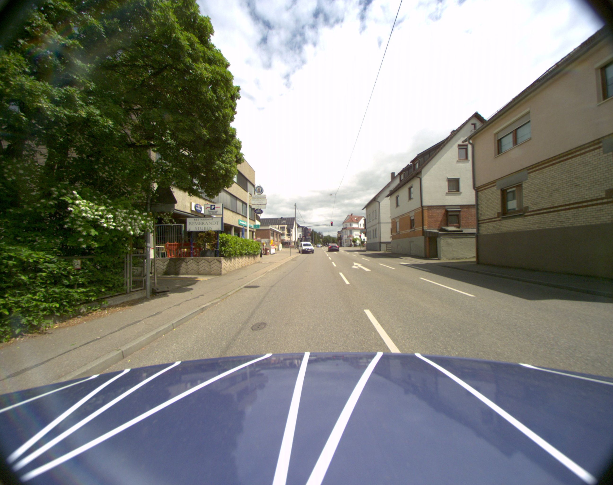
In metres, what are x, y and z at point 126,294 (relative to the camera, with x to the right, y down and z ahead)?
(-4.51, 1.24, 5.34)

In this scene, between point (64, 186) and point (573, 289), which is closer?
point (64, 186)

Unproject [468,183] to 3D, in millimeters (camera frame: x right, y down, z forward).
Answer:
(13945, -5284, 18671)

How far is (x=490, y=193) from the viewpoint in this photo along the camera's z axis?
11.5 meters

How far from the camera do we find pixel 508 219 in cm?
1050

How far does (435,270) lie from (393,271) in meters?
2.38

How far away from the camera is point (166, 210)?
18.4 ft

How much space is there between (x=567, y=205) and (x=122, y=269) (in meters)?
14.6

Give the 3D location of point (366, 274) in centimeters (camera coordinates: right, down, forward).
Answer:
(288, 142, 1047)

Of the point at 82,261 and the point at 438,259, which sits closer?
the point at 82,261

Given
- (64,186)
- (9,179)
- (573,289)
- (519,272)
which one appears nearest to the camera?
(9,179)

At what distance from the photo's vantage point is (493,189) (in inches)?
448

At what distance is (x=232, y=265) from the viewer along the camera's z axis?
38.7 ft

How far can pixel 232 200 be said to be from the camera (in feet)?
68.9

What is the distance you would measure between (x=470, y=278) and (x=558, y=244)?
10.6 ft

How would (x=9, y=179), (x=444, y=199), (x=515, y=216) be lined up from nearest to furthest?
(x=9, y=179) → (x=515, y=216) → (x=444, y=199)

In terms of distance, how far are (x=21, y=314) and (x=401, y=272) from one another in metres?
11.8

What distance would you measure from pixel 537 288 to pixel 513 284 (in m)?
0.62

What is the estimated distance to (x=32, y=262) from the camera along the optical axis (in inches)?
140

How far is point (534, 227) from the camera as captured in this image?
9240 millimetres

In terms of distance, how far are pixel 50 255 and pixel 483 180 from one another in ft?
55.8

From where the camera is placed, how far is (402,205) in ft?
78.4

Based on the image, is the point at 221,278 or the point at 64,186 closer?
the point at 64,186
